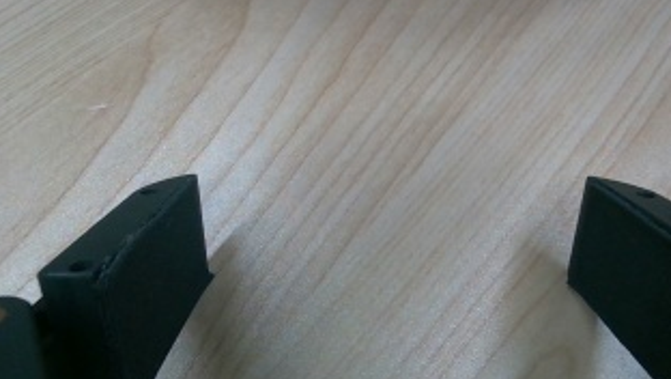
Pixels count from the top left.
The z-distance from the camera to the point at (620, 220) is 2.9 inches.
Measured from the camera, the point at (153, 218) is 3.0 inches away.
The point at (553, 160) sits 4.4 inches from the camera.
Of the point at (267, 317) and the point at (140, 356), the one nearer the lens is the point at (140, 356).
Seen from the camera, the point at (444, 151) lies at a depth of 4.5 inches.
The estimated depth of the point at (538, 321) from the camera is 3.7 inches.
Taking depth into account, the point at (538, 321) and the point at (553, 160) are 1.6 inches apart.
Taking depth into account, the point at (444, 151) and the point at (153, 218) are 2.7 inches apart.
